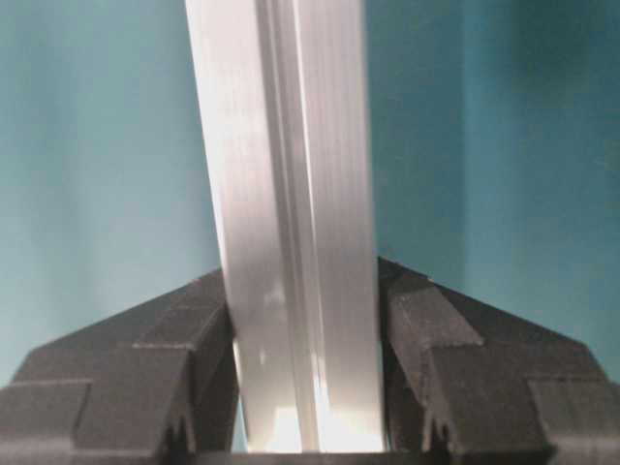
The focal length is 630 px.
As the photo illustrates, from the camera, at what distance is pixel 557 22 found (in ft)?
0.725

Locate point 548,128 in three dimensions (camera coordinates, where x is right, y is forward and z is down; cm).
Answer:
(9.0, 23.4, -4.2)

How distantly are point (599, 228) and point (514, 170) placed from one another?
0.139 feet

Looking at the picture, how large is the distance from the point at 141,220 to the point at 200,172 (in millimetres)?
31

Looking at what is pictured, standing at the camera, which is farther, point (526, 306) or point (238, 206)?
point (526, 306)

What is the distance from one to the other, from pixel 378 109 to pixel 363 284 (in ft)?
0.421

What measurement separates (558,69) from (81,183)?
183mm

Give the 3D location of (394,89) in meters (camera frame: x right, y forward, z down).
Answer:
(0.032, 0.231, -0.056)

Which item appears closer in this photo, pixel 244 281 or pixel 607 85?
pixel 244 281

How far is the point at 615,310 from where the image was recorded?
259 mm

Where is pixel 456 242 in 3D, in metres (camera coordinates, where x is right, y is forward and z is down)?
(0.060, 0.251, 0.000)

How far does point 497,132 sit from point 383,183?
46 millimetres

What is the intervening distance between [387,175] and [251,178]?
0.445ft

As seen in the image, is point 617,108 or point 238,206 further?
point 617,108

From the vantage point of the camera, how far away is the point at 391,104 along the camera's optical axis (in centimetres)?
23.3

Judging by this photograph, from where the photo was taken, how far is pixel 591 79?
0.227m

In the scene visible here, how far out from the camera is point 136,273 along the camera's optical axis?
0.843ft

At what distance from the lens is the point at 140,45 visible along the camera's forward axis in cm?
22.6

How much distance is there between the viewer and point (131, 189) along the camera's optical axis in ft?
0.806

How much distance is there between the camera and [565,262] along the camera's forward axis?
25.3 cm

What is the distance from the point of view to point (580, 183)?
24.2 centimetres
